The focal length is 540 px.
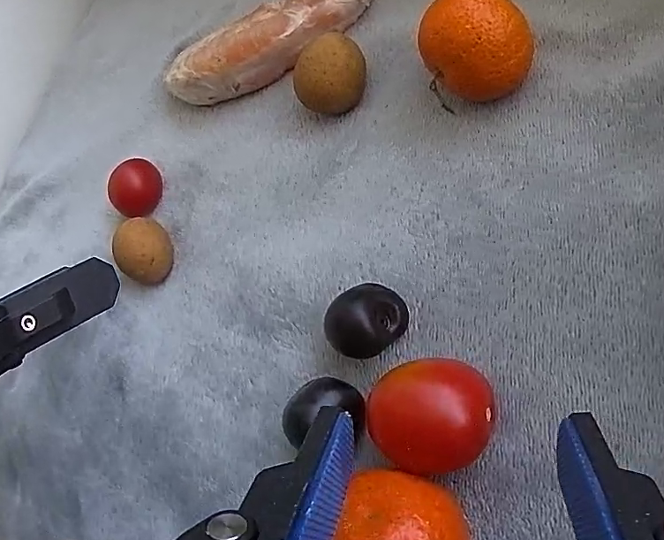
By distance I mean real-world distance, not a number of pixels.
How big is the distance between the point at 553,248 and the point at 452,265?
0.030 metres

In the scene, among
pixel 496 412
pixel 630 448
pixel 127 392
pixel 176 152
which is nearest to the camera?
pixel 630 448

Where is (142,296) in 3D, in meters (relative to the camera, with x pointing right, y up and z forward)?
(-0.081, -0.010, 0.220)

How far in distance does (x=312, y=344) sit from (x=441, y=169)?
69 millimetres

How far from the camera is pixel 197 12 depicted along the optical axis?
26.0cm

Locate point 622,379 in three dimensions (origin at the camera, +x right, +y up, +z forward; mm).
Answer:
(74, -29, 124)

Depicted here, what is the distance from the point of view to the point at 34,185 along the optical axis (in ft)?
0.973

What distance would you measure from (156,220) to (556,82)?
16.9 centimetres

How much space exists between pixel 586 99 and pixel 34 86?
0.355m

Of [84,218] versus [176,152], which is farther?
[84,218]

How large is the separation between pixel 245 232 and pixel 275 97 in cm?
5.8

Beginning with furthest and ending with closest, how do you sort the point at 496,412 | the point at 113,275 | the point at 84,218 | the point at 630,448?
the point at 84,218 → the point at 113,275 → the point at 496,412 → the point at 630,448

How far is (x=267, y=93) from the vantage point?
0.712ft

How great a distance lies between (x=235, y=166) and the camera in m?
0.213

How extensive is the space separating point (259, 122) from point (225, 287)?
6.8 cm

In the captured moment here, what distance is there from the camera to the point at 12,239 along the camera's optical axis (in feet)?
0.970

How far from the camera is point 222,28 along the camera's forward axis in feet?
0.724

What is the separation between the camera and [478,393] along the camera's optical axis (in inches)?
5.02

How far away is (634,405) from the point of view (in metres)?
0.121

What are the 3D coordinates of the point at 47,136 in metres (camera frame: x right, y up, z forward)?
(-0.187, 0.084, 0.309)

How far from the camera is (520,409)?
136 millimetres

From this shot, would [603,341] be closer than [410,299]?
Yes

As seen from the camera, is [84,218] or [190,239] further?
[84,218]
